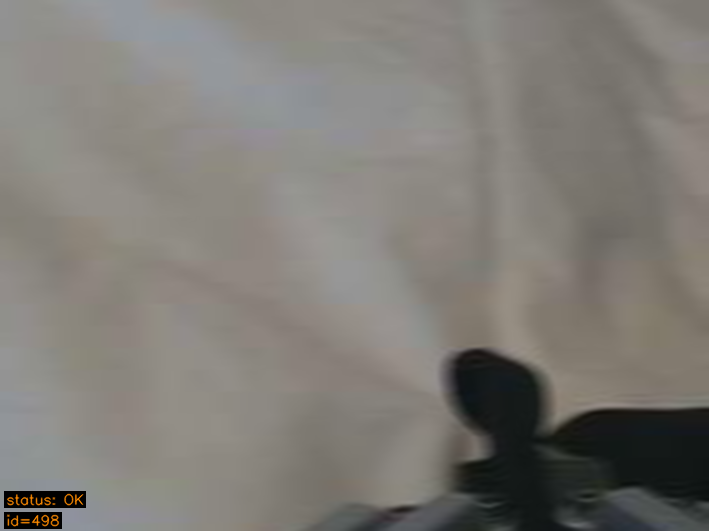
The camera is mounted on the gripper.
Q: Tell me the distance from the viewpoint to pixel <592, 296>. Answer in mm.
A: 305
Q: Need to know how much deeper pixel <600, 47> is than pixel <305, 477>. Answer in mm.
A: 234
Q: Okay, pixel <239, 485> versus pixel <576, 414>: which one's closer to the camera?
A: pixel <239, 485>
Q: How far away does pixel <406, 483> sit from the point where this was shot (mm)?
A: 229
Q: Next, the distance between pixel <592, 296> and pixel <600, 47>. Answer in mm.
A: 186
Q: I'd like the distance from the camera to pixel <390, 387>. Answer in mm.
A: 251
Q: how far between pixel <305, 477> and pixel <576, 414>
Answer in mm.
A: 75
